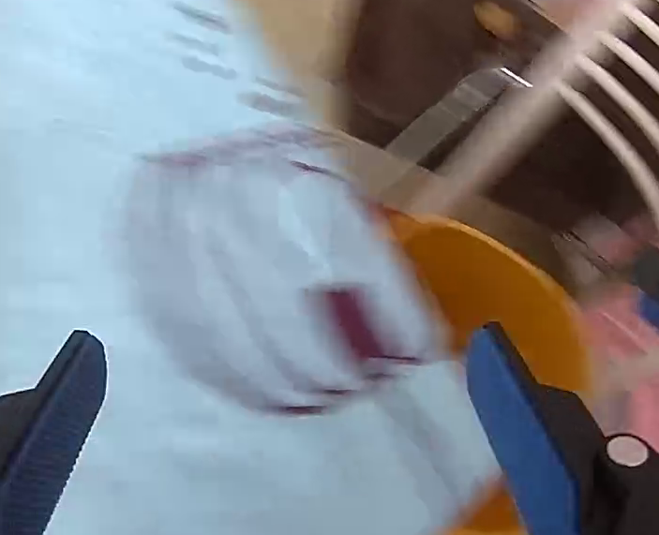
- distance camera to the surface at (94,200): 206mm
- camera-to-surface at (441,352) distance: 241mm
- lens-to-surface at (62,63) distance: 225mm
- range to the surface at (384,16): 873mm
- the surface at (230,24) depth estimate: 275mm
